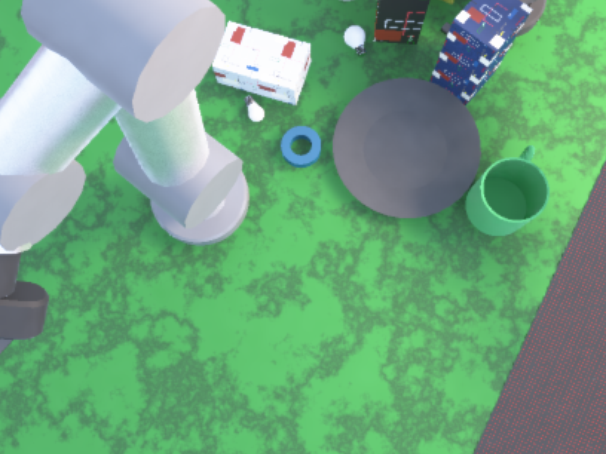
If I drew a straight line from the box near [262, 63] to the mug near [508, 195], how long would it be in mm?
404 millimeters
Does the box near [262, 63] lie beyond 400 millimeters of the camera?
Yes
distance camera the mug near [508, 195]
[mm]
1053 millimeters
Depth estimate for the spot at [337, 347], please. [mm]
1022 millimeters
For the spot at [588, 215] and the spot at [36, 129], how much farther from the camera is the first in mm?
1377 millimeters
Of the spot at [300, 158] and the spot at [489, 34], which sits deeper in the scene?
The spot at [300, 158]
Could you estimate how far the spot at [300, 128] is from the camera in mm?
1064 millimeters
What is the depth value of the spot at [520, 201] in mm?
1051 millimeters
